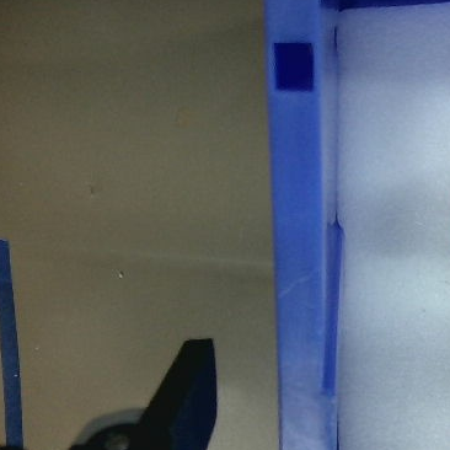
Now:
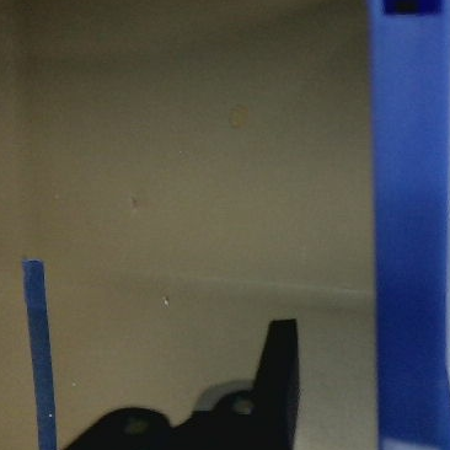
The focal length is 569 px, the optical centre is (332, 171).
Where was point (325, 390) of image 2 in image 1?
[258, 348]
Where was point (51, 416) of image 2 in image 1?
[16, 376]
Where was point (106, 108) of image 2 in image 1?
[65, 108]
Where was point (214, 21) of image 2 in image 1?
[161, 36]
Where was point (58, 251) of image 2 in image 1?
[22, 232]
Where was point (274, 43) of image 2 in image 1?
[214, 56]
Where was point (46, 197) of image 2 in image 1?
[10, 185]
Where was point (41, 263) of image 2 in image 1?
[6, 242]
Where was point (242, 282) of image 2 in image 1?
[187, 258]
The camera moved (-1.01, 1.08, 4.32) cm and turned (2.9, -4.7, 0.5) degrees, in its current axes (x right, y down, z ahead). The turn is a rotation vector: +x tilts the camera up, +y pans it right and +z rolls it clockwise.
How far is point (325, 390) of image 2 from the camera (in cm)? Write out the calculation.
Same point in image 1: (258, 348)
Lens distortion: small
Corrected for the turn = (258, 348) rotated by (-2.9, 4.7, -0.5) degrees = (306, 379)
Disparity in x = 306 - 325 = -19 px
Pixels from centre = 306 - 332 = -26 px
Depth = (focal length × move right - pixels from centre × move ahead) / disparity = (569 × (-1.01) - (-26) × 4.32) / (-19) = (-574.69 - (-112.32)) / (-19) = -462.37 / (-19) = 24.3 cm
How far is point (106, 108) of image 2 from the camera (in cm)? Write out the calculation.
Same point in image 1: (65, 108)
Lens distortion: small
Corrected for the turn = (65, 108) rotated by (-2.9, 4.7, -0.5) degrees = (121, 141)
Disparity in y = 141 - 108 = 33 px
Pixels from centre = 141 - 171 = -30 px
Depth = (focal length × move down - pixels from centre × move ahead) / disparity = (569 × 1.08 - (-30) × 4.32) / 33 = (614.52 - (-129.6)) / 33 = 744.12 / 33 = 22.5 cm
